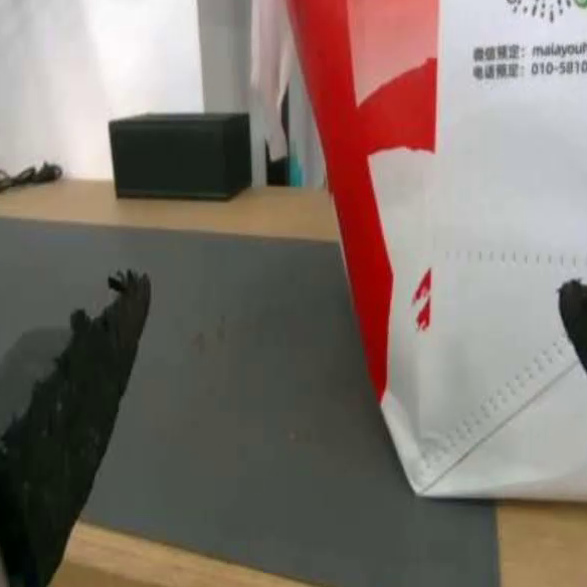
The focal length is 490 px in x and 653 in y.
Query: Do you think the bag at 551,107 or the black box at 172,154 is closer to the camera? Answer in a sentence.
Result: Between the black box at 172,154 and the bag at 551,107, the nearer to the camera turns out to be the bag.
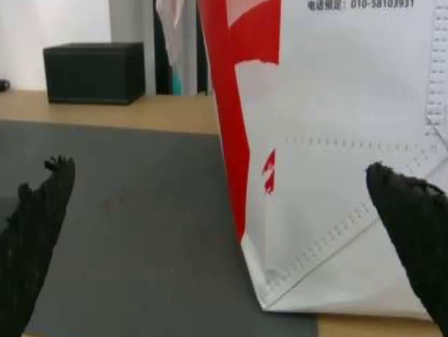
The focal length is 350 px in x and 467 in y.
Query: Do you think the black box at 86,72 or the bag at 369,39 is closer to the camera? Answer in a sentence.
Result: Between the bag at 369,39 and the black box at 86,72, the nearer to the camera turns out to be the bag.
